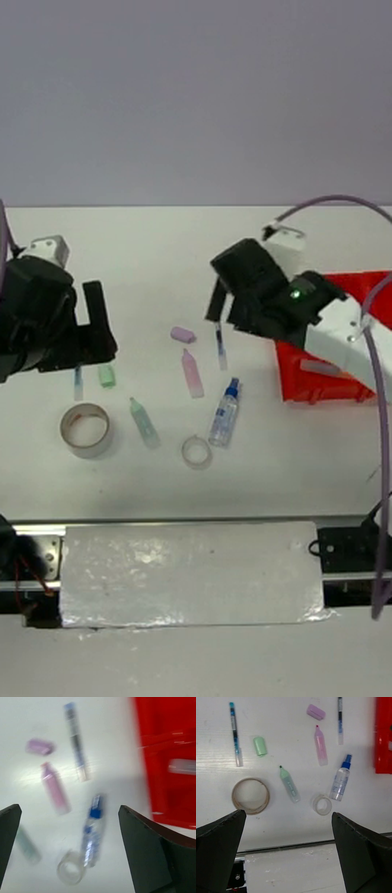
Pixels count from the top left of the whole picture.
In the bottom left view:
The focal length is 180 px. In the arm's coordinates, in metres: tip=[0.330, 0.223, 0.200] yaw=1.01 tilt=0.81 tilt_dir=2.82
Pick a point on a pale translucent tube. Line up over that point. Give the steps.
Pale translucent tube: pixel (193, 767)
Going straight down, the gripper lands at: (97, 788)
Offset right in the image ≈ 0.151 m
Offset up in the image ≈ 0.037 m
Image right, in the arm's axes = (cos(yaw), sin(yaw)) = (cos(1.01), sin(1.01)) = (0.532, 0.847)
Image up, in the arm's axes = (-sin(yaw), cos(yaw)) = (-0.847, 0.532)
Move = offset right × image right + offset up × image up = 0.151 × (0.532, 0.847) + 0.037 × (-0.847, 0.532) = (0.049, 0.148) m
Goal = tip + move = (0.330, 0.223) + (0.049, 0.148) = (0.379, 0.371) m
Distance to move = √(0.049² + 0.148²) = 0.156 m
Lined up before moving (within 0.02 m)? 0.156 ≥ 0.02, so no
